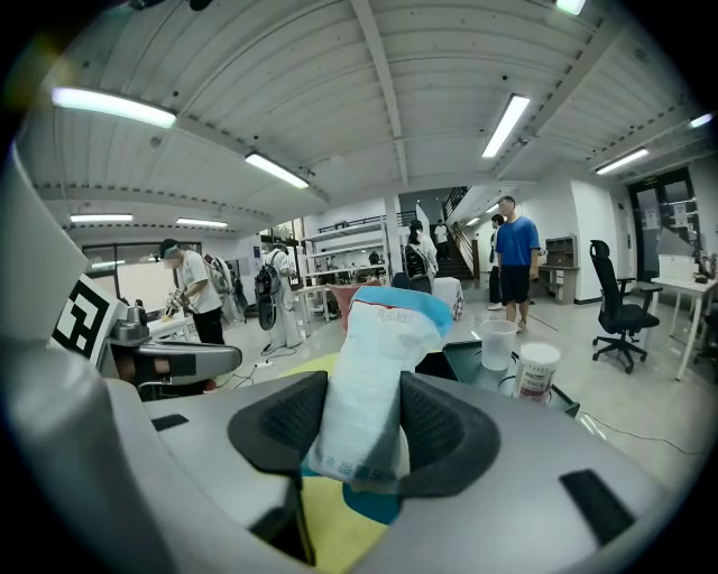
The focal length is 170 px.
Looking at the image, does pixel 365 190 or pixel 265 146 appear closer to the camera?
pixel 265 146

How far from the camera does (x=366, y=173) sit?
10.395 feet

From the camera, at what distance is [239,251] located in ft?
17.327

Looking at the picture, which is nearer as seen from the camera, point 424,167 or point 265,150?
point 265,150

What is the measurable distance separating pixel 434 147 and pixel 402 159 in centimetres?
63.1

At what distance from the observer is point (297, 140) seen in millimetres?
1922

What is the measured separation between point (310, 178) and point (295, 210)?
1.553 metres

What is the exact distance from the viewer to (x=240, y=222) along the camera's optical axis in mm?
4342

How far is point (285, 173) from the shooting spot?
2201 millimetres

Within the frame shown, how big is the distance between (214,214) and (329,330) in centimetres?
407.1

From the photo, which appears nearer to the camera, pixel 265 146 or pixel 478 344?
pixel 478 344

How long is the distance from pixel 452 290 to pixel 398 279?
125.6cm

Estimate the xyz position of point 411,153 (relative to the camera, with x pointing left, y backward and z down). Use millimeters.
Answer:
(-858, -2510, -2516)

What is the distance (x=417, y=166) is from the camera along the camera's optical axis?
296.6 cm

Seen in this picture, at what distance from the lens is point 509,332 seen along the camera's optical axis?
240mm

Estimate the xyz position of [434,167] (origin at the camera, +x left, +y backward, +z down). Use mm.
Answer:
(-1512, -2993, -2656)

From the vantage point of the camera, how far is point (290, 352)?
7.410ft
